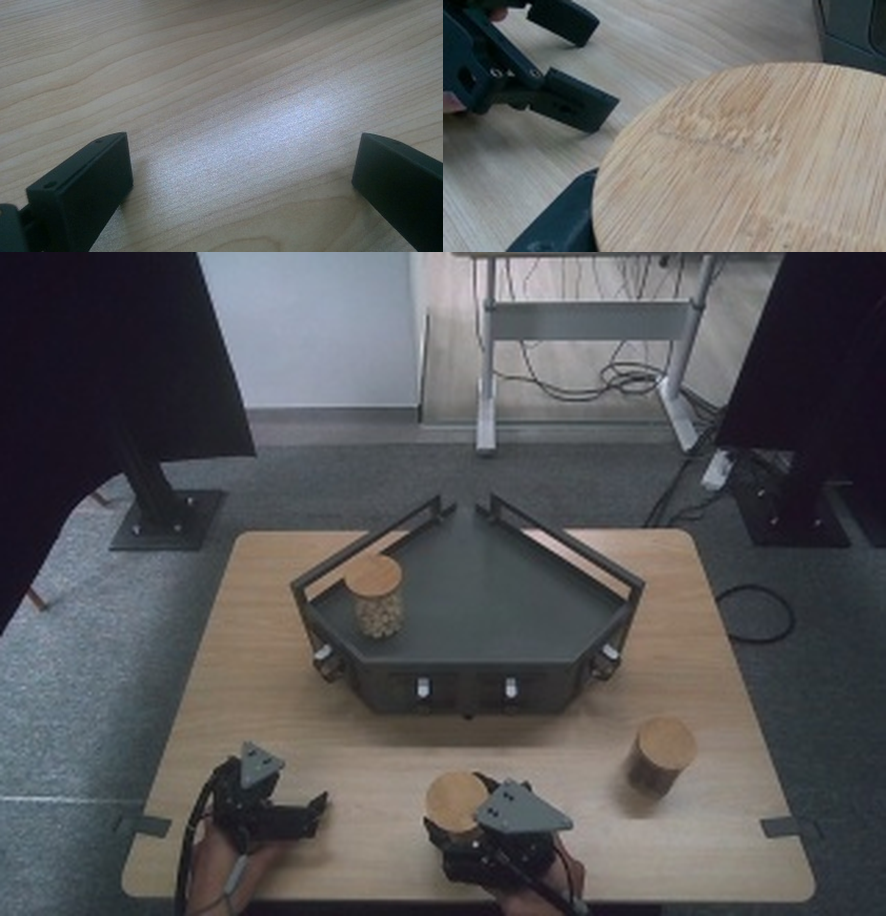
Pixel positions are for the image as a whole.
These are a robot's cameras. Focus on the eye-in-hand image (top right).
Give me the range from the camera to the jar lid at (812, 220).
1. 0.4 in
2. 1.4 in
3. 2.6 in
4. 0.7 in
3. 2.6 in

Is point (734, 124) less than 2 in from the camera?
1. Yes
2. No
2. No

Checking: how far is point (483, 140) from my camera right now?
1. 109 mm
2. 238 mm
2. 238 mm

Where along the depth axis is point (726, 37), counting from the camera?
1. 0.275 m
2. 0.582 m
1. 0.275 m

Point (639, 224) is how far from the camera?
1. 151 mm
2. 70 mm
2. 70 mm

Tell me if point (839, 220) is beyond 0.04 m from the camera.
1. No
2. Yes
2. Yes

